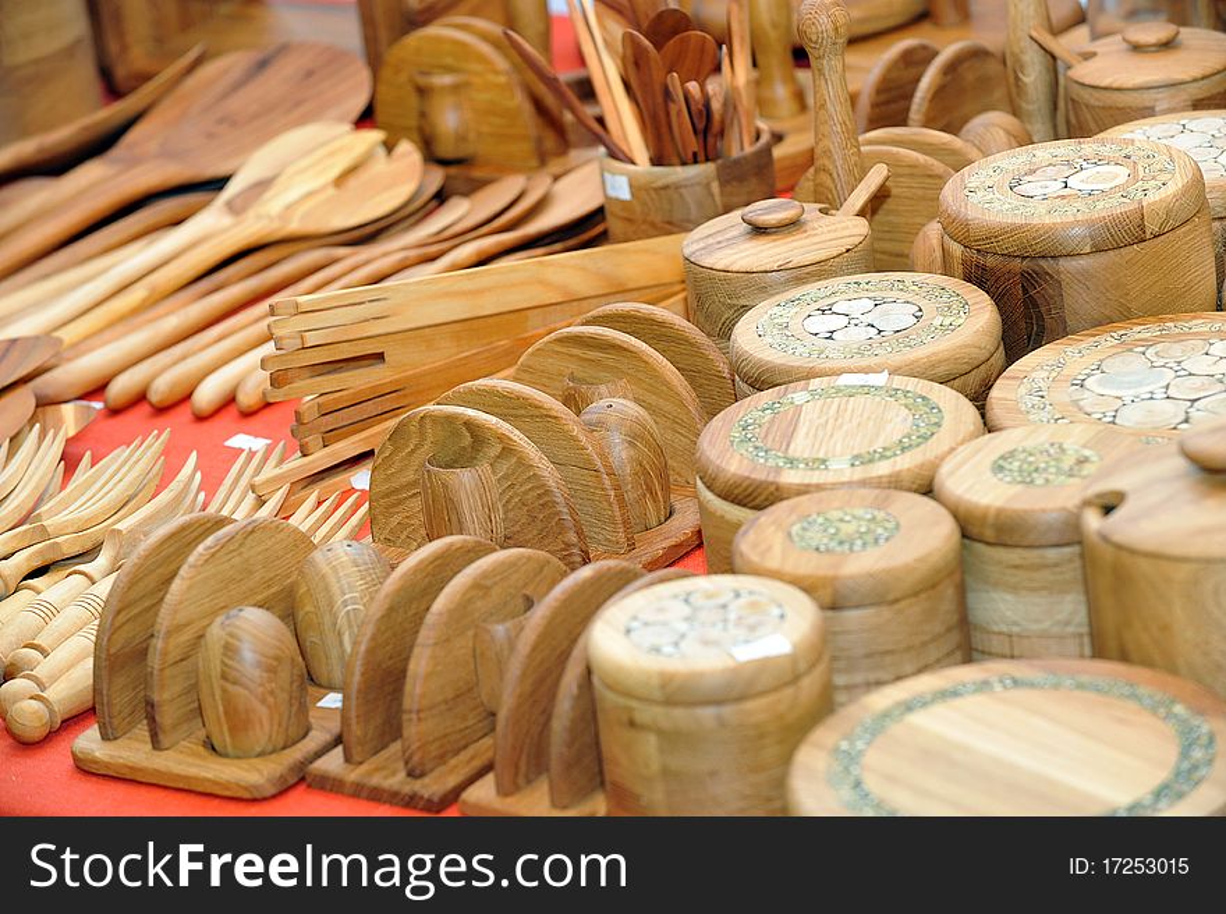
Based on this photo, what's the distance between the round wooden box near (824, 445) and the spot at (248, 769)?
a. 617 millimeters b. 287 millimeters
b
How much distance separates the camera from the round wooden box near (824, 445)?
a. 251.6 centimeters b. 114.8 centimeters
b
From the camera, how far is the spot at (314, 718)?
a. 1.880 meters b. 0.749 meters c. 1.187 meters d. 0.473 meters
c
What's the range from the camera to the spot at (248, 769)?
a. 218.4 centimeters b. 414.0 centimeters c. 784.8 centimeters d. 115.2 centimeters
d
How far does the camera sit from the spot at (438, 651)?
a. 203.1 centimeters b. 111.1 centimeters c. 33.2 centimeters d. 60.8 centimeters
b
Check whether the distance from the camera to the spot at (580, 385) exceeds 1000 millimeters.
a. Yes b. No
a
